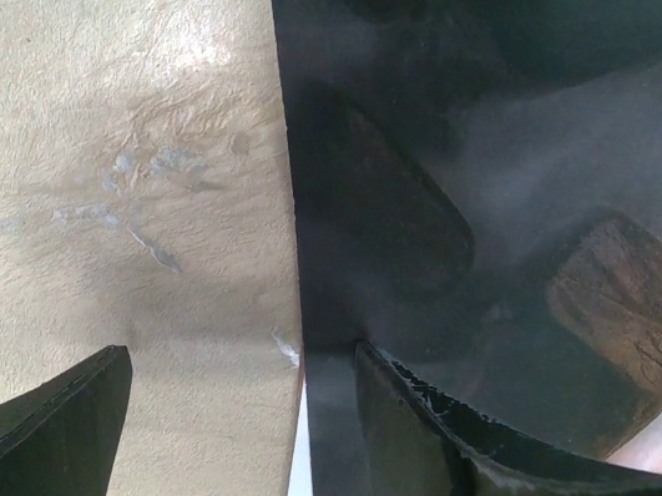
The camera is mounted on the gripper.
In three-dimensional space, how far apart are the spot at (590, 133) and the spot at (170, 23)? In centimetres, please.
10.0 centimetres.
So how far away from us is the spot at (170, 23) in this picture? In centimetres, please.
11.7 centimetres.
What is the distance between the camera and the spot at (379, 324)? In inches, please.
5.9 inches.
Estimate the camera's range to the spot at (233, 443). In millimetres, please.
166 millimetres.
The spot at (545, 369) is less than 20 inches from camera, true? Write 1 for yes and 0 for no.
1
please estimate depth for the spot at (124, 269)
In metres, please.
0.140 metres.
